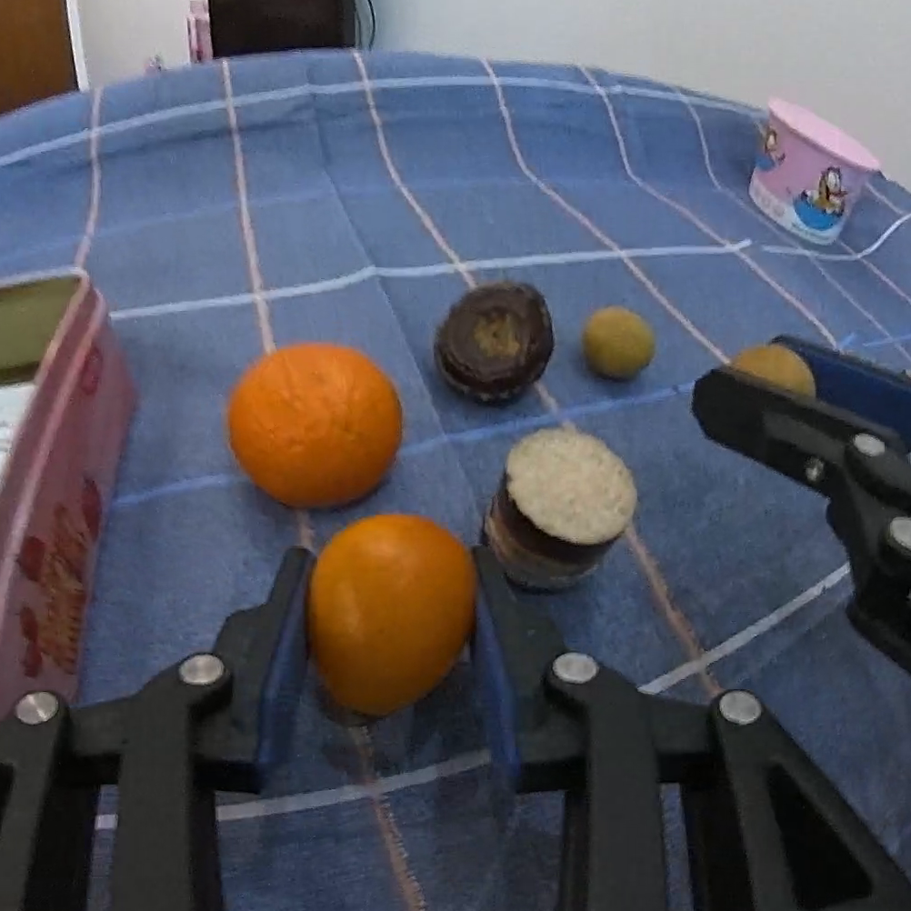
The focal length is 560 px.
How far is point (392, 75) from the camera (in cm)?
31.4
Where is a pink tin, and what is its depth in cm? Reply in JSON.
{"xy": [78, 439], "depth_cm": 13.3}
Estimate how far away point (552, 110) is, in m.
0.332
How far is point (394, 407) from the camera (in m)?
0.148
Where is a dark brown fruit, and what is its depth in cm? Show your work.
Position in the image: (494, 355)
Opposite edges: (448, 310), (544, 371)
Size in pixels = sqrt((544 - 448)^2 + (371 - 310)^2) = 114 px
Physical size: about 3.7 cm
Depth = focal length * physical size / size in pixels = 560 * 3.7 / 114 = 18.2 cm
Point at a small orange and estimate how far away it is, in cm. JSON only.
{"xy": [387, 621], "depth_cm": 9.4}
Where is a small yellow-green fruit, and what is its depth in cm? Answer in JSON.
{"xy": [619, 344], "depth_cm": 18.3}
